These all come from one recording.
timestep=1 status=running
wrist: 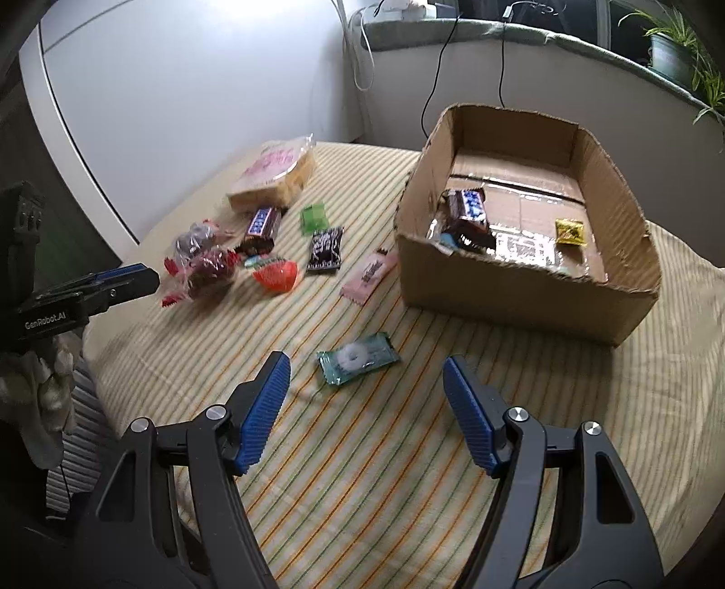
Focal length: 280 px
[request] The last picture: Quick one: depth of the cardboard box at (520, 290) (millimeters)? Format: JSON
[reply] {"value_mm": 125}
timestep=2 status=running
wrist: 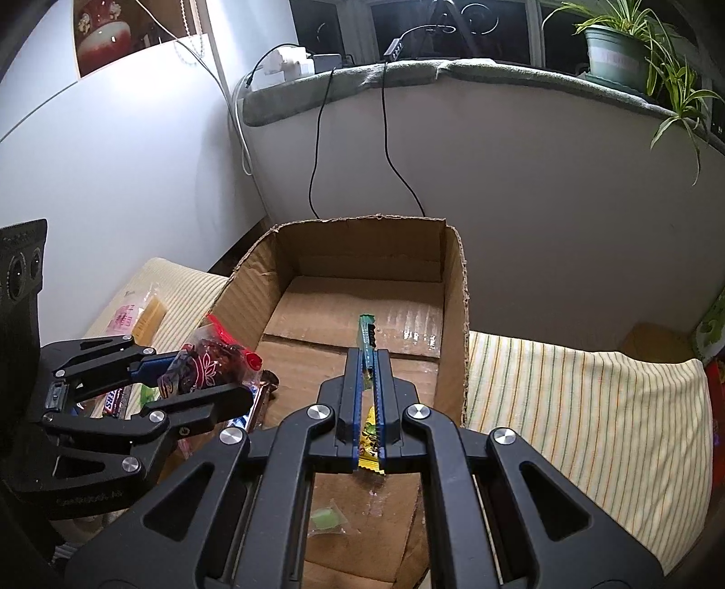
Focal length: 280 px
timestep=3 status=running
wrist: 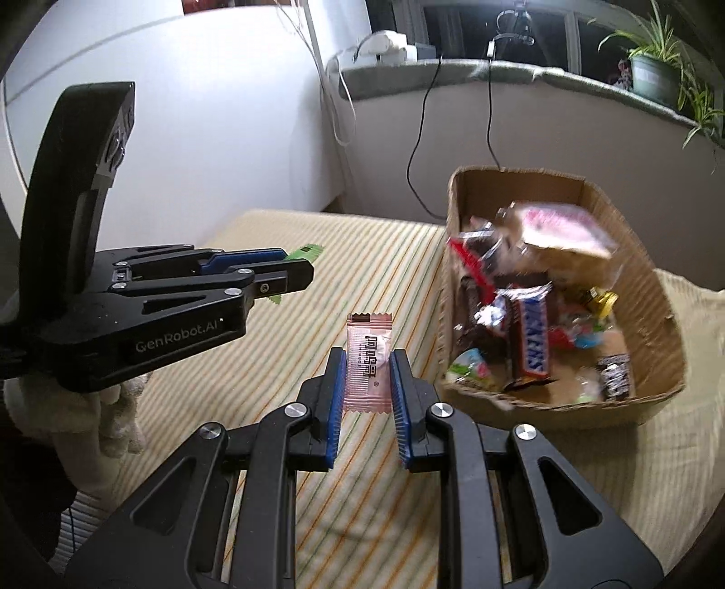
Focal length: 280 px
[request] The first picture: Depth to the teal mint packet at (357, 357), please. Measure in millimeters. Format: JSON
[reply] {"value_mm": 163}
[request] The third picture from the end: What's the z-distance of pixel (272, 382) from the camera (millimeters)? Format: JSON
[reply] {"value_mm": 94}
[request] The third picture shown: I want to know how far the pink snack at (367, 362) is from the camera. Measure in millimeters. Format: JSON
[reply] {"value_mm": 124}
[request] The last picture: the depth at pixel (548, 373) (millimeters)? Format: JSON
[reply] {"value_mm": 140}
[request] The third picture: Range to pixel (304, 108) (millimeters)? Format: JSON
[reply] {"value_mm": 513}
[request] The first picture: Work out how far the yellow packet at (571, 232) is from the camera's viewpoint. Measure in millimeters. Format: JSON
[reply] {"value_mm": 183}
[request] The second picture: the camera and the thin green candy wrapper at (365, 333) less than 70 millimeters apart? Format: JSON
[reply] {"value": false}
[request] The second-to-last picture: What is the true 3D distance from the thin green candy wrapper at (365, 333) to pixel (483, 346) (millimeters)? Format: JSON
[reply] {"value_mm": 118}
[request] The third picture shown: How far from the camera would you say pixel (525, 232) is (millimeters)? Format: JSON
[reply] {"value_mm": 183}
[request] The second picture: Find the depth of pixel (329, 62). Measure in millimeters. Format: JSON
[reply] {"value_mm": 409}
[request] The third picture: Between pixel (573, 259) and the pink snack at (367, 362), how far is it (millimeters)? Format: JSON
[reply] {"value_mm": 160}
